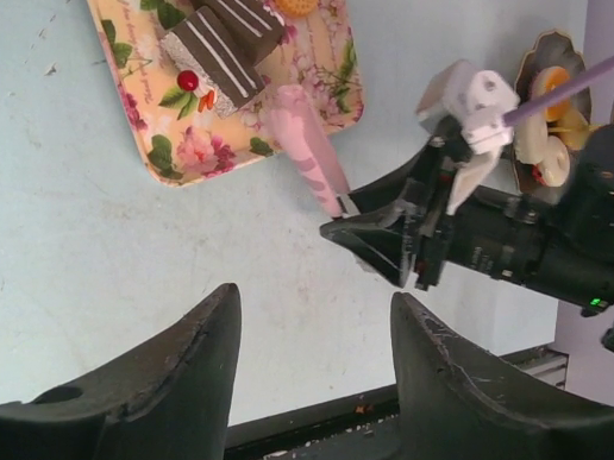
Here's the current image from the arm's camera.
Determine whether the floral tray at x=160, y=146 is located at a distance greater than 60cm from the camera. True or false?
False.
I'd like the distance from the camera to the point at x=121, y=54.
The depth is 32.9cm.
Please report the distance between the lens and the point at x=133, y=300.
The depth is 34.9cm.
Range to the point at x=235, y=64?
It's about 34.2cm away.
Please tell me the depth of the point at x=104, y=240 as seen from the camera.
Close to 33.3cm.
How far back from the lens is the point at x=512, y=237?
That's 31.6cm.
How far is the point at x=512, y=237 located from the floral tray at x=160, y=146?
Around 23.8cm, point to point.
